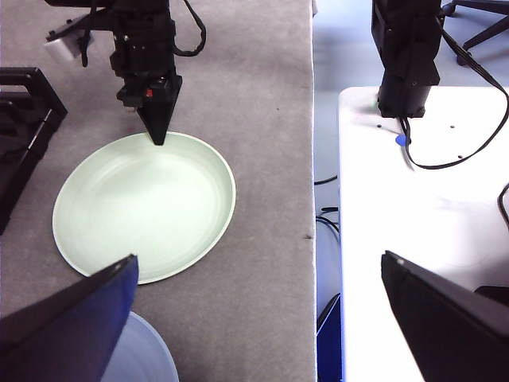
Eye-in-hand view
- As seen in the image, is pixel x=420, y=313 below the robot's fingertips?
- Yes.
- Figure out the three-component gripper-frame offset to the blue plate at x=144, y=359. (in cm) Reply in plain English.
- Estimate: 10.3 cm to the left, 18.1 cm down and 13.6 cm forward.
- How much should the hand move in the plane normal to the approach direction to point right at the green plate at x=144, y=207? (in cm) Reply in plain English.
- To line the gripper up with the green plate at x=144, y=207 in its own frame, it should move 13.7 cm to the left and 9.5 cm down.
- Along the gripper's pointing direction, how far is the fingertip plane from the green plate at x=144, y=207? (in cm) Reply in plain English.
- Looks like 27.7 cm.
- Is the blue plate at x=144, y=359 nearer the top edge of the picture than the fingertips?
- No.
